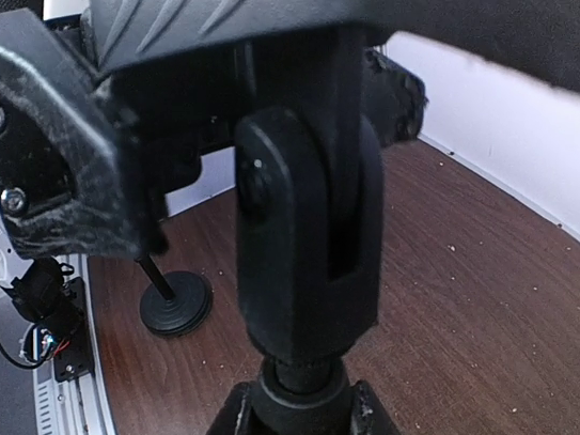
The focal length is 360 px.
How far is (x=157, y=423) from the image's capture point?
1.228 feet

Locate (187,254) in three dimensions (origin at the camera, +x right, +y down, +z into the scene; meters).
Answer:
(-0.170, 0.062, 0.583)

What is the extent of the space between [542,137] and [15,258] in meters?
0.786

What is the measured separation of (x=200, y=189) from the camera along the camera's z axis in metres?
0.688

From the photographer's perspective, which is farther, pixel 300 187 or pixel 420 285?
pixel 420 285

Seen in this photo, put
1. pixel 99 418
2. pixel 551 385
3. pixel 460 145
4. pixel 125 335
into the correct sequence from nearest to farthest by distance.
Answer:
pixel 551 385 → pixel 99 418 → pixel 125 335 → pixel 460 145

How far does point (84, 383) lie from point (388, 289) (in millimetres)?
447

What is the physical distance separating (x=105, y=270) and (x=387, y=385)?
49.4 centimetres

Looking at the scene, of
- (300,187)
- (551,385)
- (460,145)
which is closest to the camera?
(300,187)

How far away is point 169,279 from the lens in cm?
52.3

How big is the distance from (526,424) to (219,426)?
39.9cm

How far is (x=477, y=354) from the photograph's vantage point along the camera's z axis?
1.224 feet

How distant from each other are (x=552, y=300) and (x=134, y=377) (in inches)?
22.59

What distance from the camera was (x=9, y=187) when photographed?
74mm

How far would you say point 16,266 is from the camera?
0.369 meters

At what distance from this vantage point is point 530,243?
47.1 centimetres

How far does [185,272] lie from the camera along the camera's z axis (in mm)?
531

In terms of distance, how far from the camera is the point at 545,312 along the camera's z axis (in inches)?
15.18

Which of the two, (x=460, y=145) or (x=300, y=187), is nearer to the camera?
(x=300, y=187)

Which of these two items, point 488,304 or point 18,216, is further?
point 488,304

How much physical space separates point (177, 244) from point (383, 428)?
22.85 inches

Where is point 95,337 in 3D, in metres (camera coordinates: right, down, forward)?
(-0.297, 0.185, 0.480)

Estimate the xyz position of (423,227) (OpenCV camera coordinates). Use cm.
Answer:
(20.7, 1.6, 53.9)
